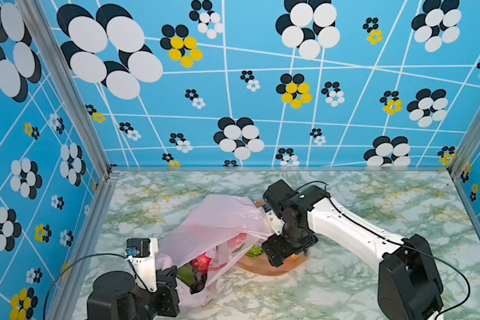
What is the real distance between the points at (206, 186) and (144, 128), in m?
0.264
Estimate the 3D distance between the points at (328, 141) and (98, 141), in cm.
74.2
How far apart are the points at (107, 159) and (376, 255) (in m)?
0.992
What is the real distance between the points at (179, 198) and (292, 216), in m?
0.541
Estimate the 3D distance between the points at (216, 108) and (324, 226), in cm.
58.5
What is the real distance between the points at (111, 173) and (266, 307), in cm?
71.5
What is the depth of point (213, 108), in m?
1.098
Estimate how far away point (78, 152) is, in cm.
111.7
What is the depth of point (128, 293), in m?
0.518
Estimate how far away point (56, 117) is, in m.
0.995
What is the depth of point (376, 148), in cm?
121.4
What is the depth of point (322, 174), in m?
1.225
